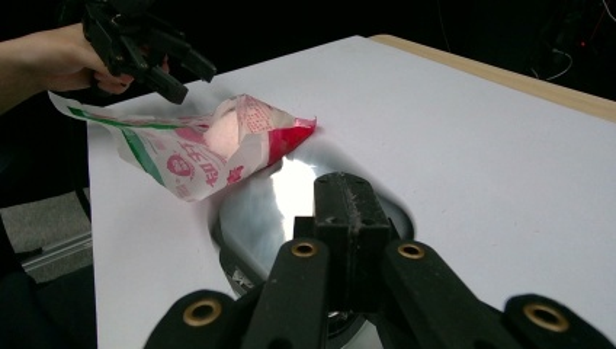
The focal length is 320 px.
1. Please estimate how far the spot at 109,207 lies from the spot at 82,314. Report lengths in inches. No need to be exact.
5
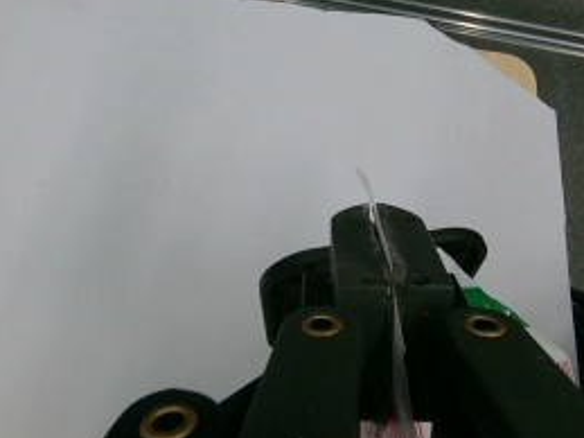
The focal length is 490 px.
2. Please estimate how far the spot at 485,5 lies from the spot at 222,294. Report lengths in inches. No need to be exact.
50
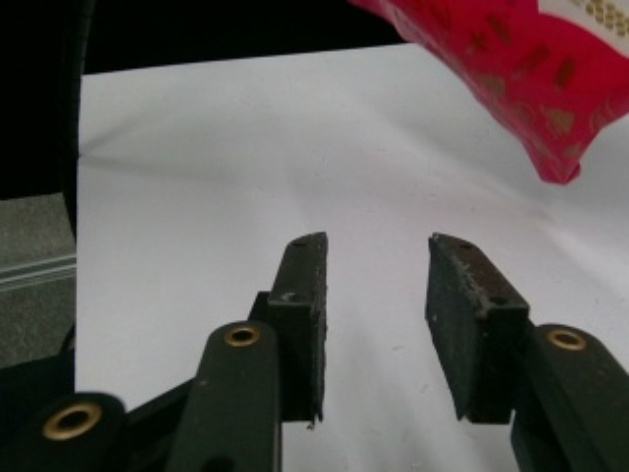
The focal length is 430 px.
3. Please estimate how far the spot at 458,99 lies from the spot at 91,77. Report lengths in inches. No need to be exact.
12
